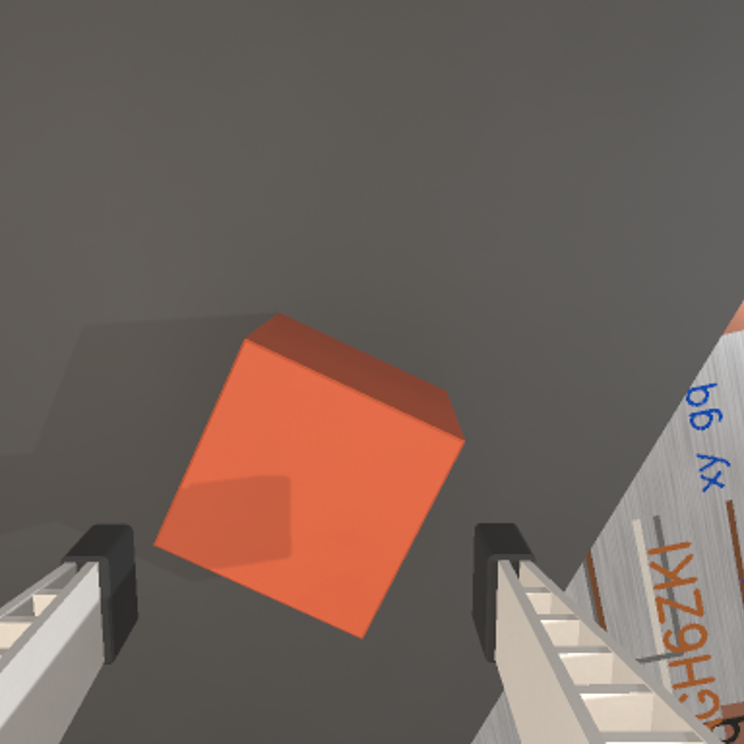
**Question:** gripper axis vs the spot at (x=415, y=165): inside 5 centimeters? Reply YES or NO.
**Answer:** NO

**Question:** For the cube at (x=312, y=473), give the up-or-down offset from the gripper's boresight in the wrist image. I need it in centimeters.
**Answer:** up: 0.5 centimeters

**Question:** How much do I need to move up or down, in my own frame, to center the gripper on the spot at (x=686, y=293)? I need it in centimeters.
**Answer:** up: 4.8 centimeters

